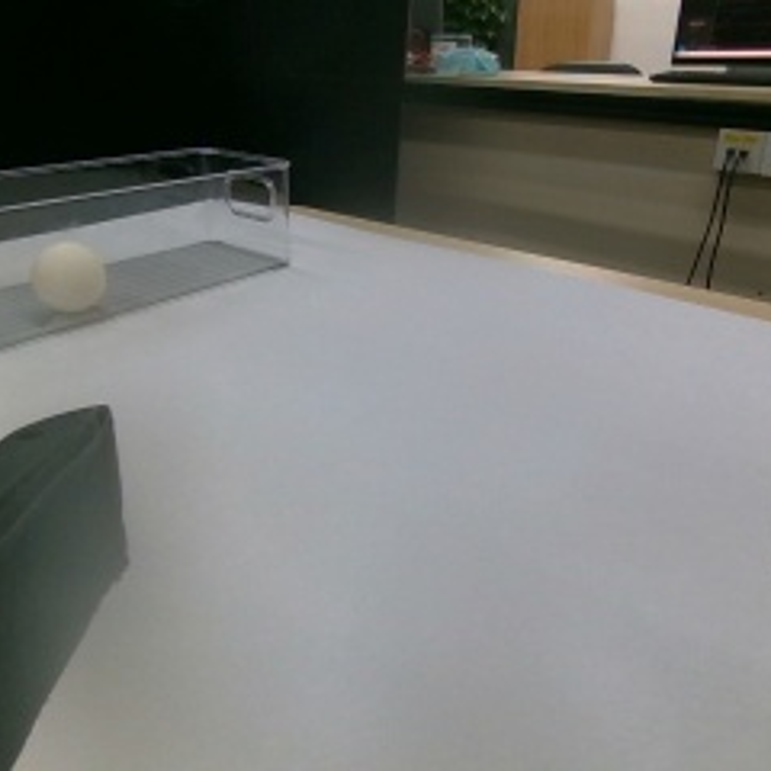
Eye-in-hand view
is the white ball @ x=69, y=281 over 83 mm wide
Yes or no?
Answer:
no
